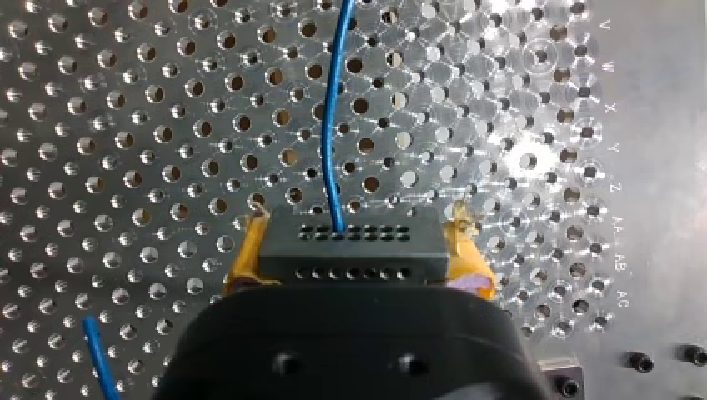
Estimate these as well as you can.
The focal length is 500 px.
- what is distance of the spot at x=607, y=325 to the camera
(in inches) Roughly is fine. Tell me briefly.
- The spot at x=607, y=325 has a depth from the camera of 10 in.
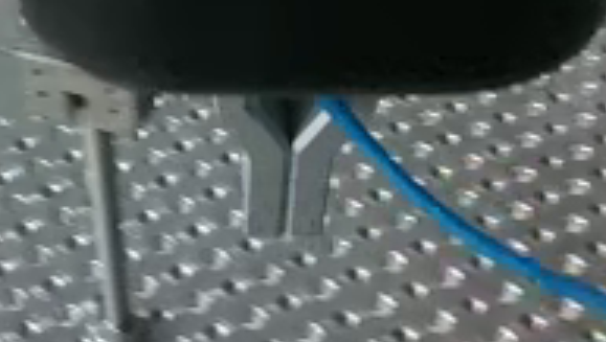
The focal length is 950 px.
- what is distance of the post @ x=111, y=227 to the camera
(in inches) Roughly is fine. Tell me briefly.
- The post @ x=111, y=227 has a depth from the camera of 11 in.
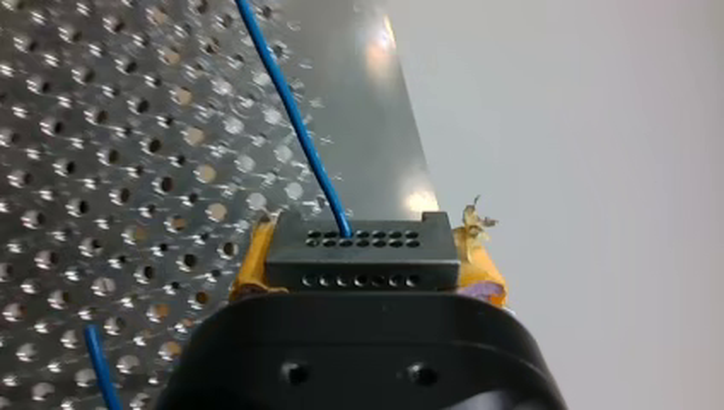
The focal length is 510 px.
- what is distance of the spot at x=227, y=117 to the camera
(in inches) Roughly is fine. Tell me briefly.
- The spot at x=227, y=117 has a depth from the camera of 10 in.
